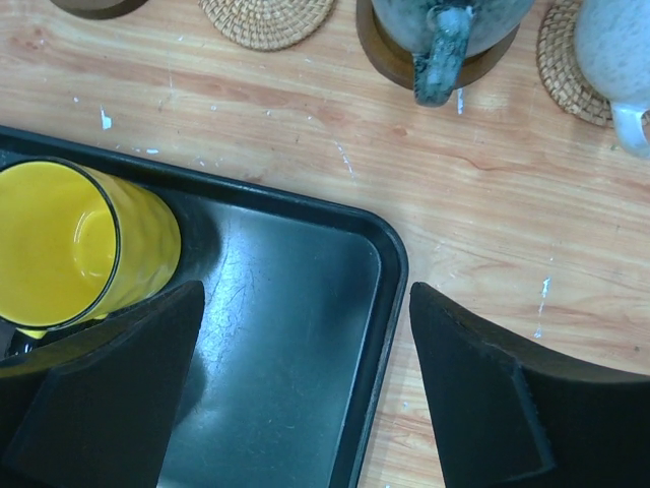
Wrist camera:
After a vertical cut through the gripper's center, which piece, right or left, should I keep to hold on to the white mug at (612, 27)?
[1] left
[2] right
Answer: 2
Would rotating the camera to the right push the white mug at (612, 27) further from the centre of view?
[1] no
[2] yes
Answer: 1
